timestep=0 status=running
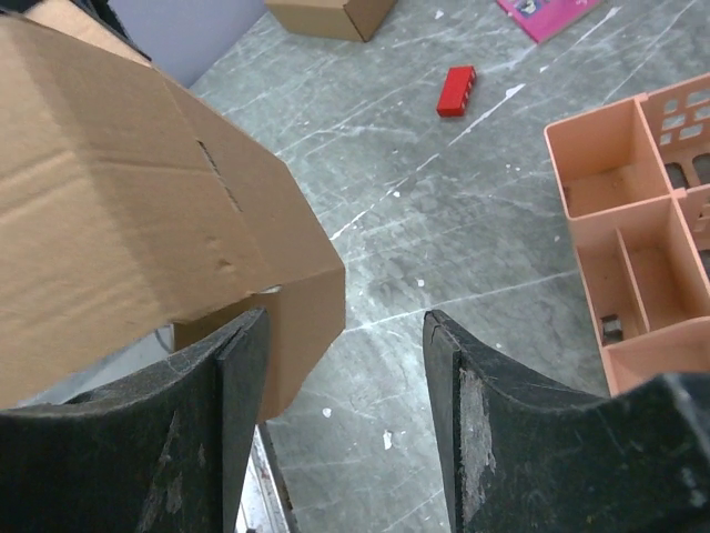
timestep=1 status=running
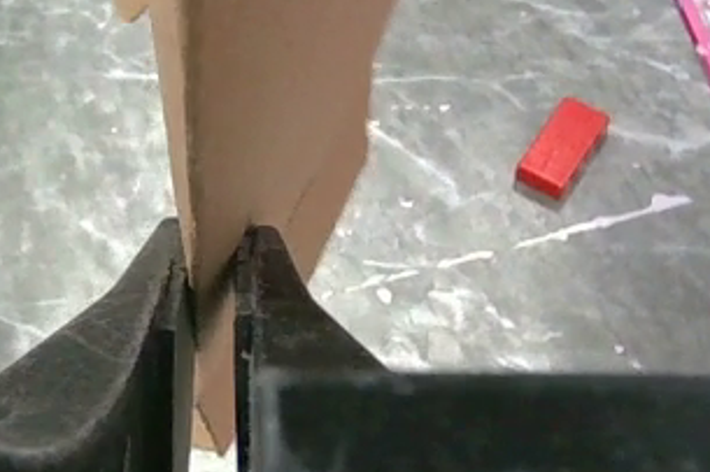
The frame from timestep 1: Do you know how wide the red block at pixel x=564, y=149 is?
3.1 centimeters
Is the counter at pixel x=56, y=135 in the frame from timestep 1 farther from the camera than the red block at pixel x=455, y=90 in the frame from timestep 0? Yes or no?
Yes
